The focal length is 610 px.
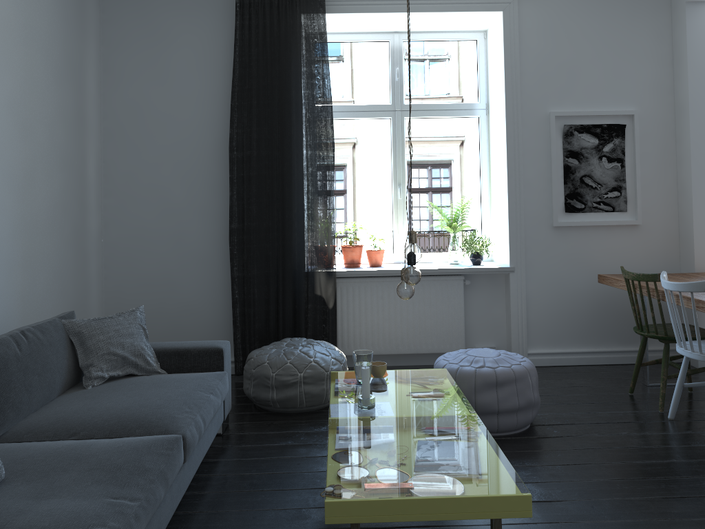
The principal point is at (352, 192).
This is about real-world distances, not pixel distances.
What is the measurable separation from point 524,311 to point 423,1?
8.27 feet

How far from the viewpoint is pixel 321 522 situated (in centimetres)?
239

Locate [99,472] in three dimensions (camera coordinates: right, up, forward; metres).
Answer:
(-0.84, -0.93, 2.02)

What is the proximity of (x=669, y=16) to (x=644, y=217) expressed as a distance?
1.60 metres

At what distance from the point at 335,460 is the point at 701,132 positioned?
25.1 ft

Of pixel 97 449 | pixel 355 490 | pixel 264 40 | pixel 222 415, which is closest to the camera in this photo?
pixel 97 449

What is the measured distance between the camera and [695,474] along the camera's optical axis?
108 inches

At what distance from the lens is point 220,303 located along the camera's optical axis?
4636 mm

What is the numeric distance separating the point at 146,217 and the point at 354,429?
6398mm

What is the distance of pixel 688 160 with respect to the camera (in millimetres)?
4579

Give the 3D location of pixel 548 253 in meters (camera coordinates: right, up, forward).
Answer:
(1.52, -0.47, 4.71)

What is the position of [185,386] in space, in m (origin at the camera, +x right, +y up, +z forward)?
(-0.82, -0.95, 2.96)

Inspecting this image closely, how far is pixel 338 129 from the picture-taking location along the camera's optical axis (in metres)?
5.19

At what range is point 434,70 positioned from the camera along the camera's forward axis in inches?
205

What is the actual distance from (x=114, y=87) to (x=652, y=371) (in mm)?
4565

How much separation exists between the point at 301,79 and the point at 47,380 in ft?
8.74

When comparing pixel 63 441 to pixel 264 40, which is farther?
pixel 264 40

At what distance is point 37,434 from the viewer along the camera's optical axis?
243 centimetres

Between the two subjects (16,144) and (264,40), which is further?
(264,40)

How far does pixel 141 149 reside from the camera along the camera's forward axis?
466cm

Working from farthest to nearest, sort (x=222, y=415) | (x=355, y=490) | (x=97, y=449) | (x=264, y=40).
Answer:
(x=355, y=490) → (x=264, y=40) → (x=222, y=415) → (x=97, y=449)

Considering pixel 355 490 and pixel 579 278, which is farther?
pixel 355 490

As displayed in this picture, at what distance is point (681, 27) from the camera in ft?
15.2
